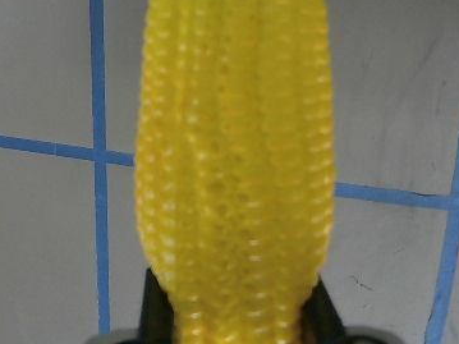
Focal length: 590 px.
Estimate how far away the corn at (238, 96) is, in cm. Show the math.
Physical span ≈ 4.3 cm
Endpoints: (141, 96), (331, 96)
Apparent span = 331 − 141 = 190 px
Depth = focal length × physical span ÷ apparent span = 590 × 4.3 ÷ 190 = 13.4 cm
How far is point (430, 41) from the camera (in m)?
0.343
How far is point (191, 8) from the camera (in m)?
0.130
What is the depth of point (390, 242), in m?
0.388
